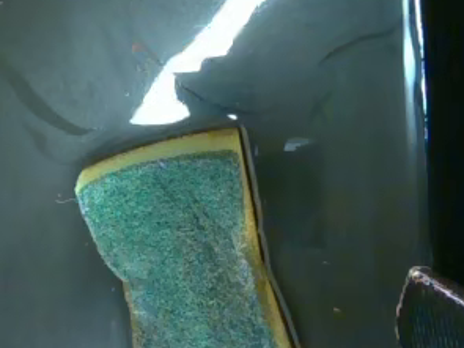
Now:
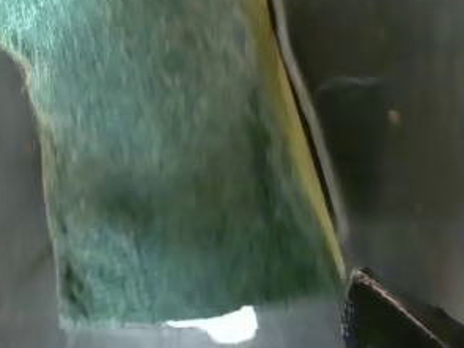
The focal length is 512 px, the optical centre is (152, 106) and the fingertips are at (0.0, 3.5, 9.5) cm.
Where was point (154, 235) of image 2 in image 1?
out of view
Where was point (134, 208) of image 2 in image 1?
out of view
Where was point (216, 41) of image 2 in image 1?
[232, 277]
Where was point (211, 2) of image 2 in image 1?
[230, 257]
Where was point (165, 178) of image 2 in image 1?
out of view
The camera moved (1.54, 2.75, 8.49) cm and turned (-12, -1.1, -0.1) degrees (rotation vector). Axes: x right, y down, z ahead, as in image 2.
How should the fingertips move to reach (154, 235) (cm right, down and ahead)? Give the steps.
In image 1: out of view, so can't triangulate
Depth by eye ≈ 8.4 cm
Right of the camera = (x − centre x) × depth / focal length = (154 − 152) × 8.4 / 512 = 0.0 cm
Down from the camera = (y − centre y) × depth / focal length = (235 − 106) × 8.4 / 512 = 2.1 cm
From the fingertips = (right, down, depth) − fingertips = (0.0, 2.1, 8.4) − (0.0, 3.5, 9.5) = (0.0, -1.4, -1.1) cm
Would closing now pinch that exact spot? maybe
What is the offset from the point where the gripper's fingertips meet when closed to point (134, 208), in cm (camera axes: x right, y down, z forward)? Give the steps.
In image 1: out of view, so can't triangulate
Depth by eye ≈ 8.4 cm
Right of the camera = (x − centre x) × depth / focal length = (134 − 152) × 8.4 / 512 = -0.3 cm
Down from the camera = (y − centre y) × depth / focal length = (208 − 106) × 8.4 / 512 = 1.7 cm
From the fingertips = (right, down, depth) − fingertips = (-0.3, 1.7, 8.4) − (0.0, 3.5, 9.5) = (-0.3, -1.8, -1.1) cm
Would closing now pinch that exact spot? no
